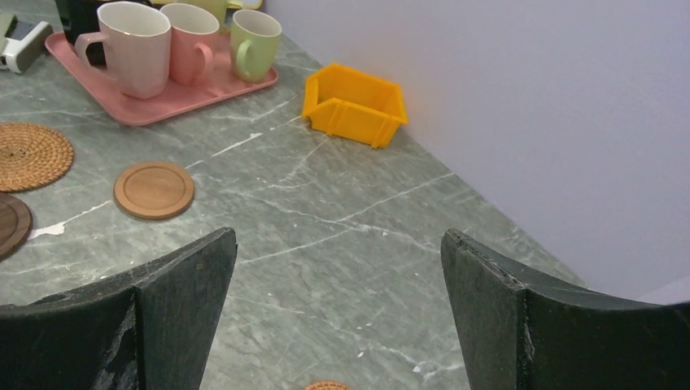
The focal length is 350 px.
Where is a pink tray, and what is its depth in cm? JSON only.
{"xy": [181, 99], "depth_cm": 55.7}
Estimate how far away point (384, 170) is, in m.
0.642
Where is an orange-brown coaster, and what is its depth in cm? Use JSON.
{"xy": [154, 184], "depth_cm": 44.5}
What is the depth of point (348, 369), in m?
0.400
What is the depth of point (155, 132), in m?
0.503
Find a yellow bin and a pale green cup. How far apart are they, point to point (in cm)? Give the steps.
Yellow bin: at (353, 109), depth ≈ 59.3 cm
Pale green cup: at (255, 30), depth ≈ 62.7 cm
Difference across the image ≈ 23.1 cm
Depth difference = 62.7 − 59.3 = 3.4 cm
Total distance = √(difference across the image² + depth difference²) = √(23.1² + 3.4²) = 23.3 cm
